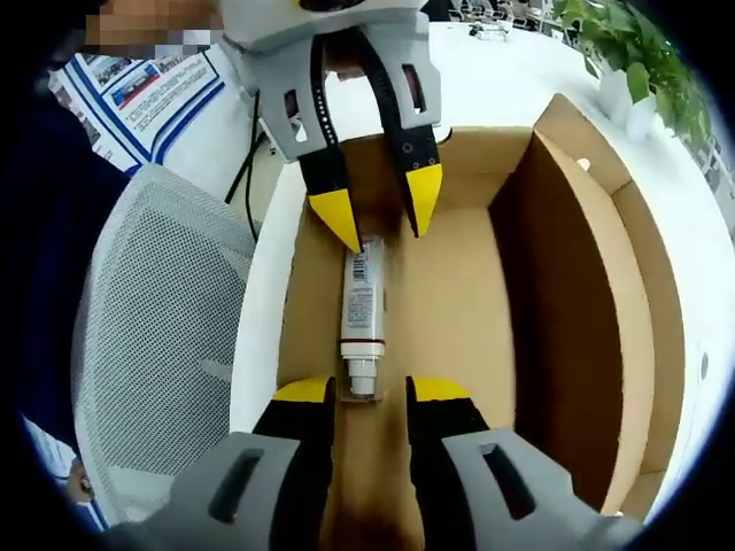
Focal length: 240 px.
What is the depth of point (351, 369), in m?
0.144
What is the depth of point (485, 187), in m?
0.173
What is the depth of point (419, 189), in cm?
12.3
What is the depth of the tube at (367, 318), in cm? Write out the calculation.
Physical size ≈ 2.6 cm
Opposite edges: (342, 318), (383, 318)
Size in pixels = 383 − 342 = 41 px
Depth = focal length × physical size / size in pixels = 240 × 2.6 / 41 = 15.2 cm
